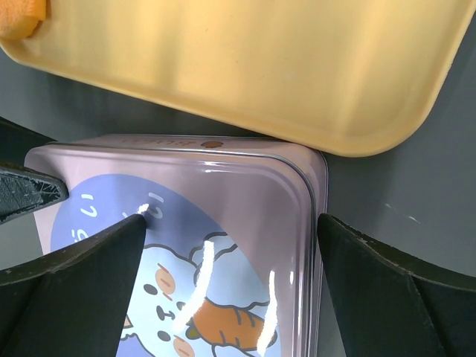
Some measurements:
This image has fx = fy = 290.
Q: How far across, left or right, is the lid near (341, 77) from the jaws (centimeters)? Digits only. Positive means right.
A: +5.9
